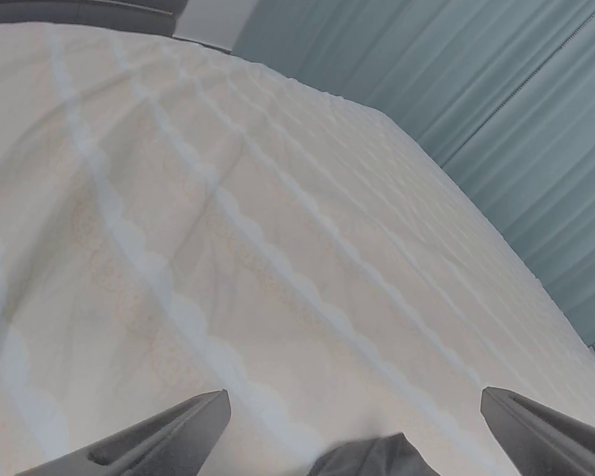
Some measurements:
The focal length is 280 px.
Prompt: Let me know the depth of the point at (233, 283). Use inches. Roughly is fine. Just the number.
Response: 6

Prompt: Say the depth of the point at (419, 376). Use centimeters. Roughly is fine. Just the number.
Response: 17

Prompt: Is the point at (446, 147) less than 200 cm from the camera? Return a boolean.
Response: true

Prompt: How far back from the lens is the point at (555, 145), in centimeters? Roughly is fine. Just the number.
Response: 83

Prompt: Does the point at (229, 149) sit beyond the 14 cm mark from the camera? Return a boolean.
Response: true

